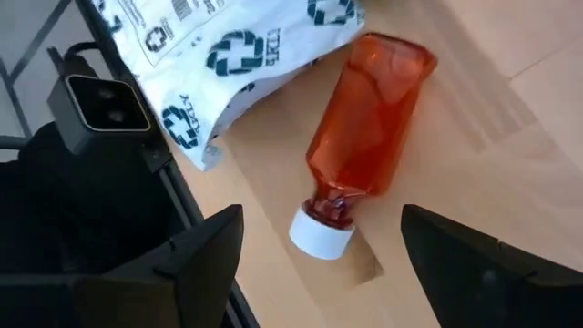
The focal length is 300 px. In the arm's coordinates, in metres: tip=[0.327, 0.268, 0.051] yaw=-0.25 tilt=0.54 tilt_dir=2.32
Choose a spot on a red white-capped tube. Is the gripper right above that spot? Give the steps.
Red white-capped tube: pixel (365, 137)
Spot straight below the gripper: (343, 202)
Offset right in the image ≈ 0.010 m
Offset up in the image ≈ 0.029 m
Image right, in the arm's axes = (cos(yaw), sin(yaw)) = (cos(-0.25), sin(-0.25)) = (0.969, -0.247)
Image up, in the arm's axes = (-sin(yaw), cos(yaw)) = (0.247, 0.969)
Move = offset right · image right + offset up · image up = 0.010 · (0.969, -0.247) + 0.029 · (0.247, 0.969) = (0.017, 0.026) m
Goal = tip + move = (0.327, 0.268) + (0.017, 0.026) = (0.344, 0.294) m
Distance to move = √(0.017² + 0.026²) = 0.031 m
Lined up (within 0.02 m)? 0.031 ≥ 0.02, so no
